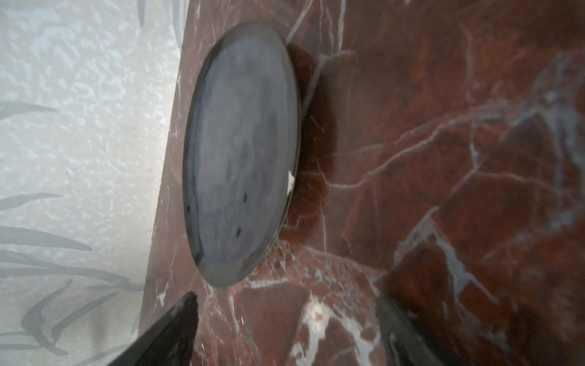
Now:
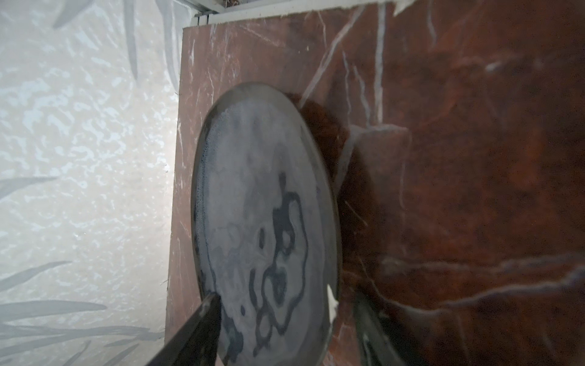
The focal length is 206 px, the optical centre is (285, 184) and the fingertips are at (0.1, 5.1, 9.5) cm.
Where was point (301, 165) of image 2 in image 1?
[279, 86]
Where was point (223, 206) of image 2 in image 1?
[213, 138]
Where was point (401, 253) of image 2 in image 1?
[344, 146]
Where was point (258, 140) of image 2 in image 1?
[249, 73]
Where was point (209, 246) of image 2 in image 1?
[197, 178]
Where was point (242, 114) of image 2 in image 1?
[237, 52]
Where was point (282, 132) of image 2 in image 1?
[268, 62]
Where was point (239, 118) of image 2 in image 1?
[234, 56]
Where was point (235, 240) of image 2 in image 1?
[221, 166]
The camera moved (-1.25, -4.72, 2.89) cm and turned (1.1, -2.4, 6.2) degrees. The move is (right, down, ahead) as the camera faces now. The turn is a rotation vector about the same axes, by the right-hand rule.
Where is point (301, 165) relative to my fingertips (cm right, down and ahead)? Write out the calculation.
Match in image 1: (279, 86)
Lens distortion: small, but non-square pixels can throw off triangulation
Depth ≈ 10.3 cm
Right of the camera = (x - centre x) × depth / focal length = (301 - 285) × 10.3 / 206 = 0.8 cm
Down from the camera = (y - centre y) × depth / focal length = (165 - 184) × 10.3 / 206 = -1.0 cm
From the fingertips = (right, down, depth) - fingertips = (0.8, -1.0, 10.3) - (0.1, 5.1, 9.5) = (0.7, -6.1, 0.8) cm
Is that point where the fingertips would close? no
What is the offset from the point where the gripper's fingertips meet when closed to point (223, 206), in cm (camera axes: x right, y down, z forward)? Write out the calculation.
Match in image 1: (213, 138)
Lens distortion: small, but non-square pixels can throw off triangulation
Depth ≈ 17.0 cm
Right of the camera = (x - centre x) × depth / focal length = (223 - 285) × 17.0 / 206 = -5.1 cm
Down from the camera = (y - centre y) × depth / focal length = (206 - 184) × 17.0 / 206 = 1.8 cm
From the fingertips = (right, down, depth) - fingertips = (-5.1, 1.8, 17.0) - (0.1, 5.1, 9.5) = (-5.2, -3.3, 7.5) cm
Is that point where the fingertips would close? no
